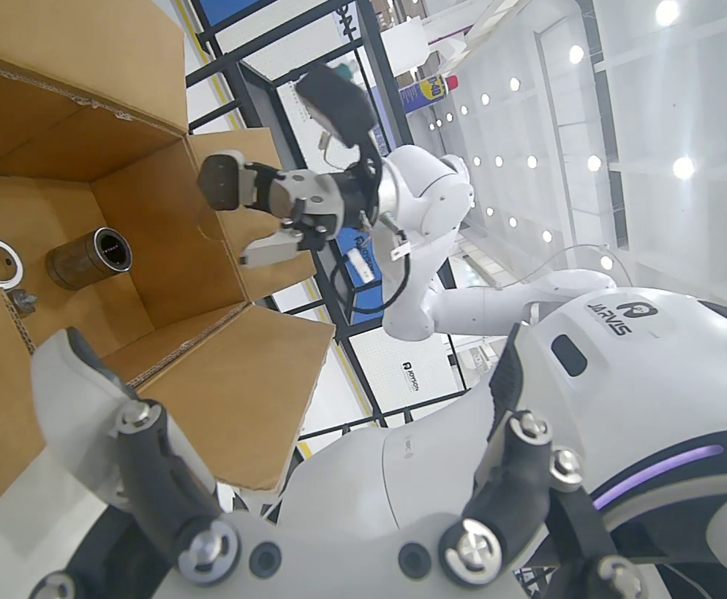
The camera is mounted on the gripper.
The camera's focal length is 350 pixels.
The distance between the lens and point column 658, row 427 is 28.2cm.
Point column 291, row 36 is at a depth of 271.4cm.
In camera coordinates, point column 471, row 474 has a depth of 39.2cm.
Taking depth into account, point column 93, row 247 and point column 291, row 36 are 312.3cm apart.
Of point column 93, row 247 and point column 551, row 0, the lower depth value goes to point column 93, row 247.
Point column 471, row 144 lies at roughly 638.8cm from the camera.
